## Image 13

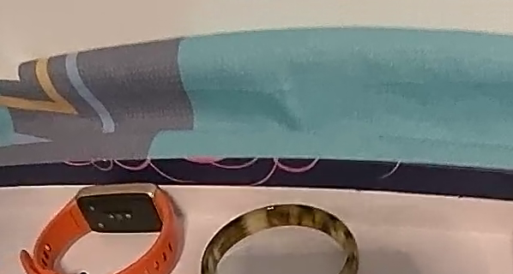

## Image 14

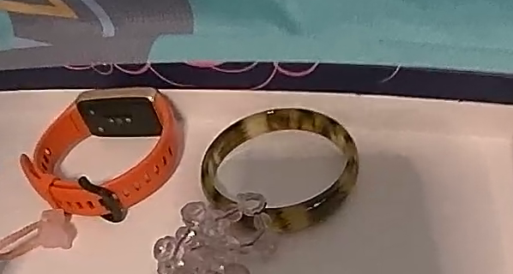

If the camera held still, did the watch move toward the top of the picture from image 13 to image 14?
yes
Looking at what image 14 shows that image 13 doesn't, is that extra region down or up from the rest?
down
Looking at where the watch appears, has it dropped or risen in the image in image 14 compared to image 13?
risen
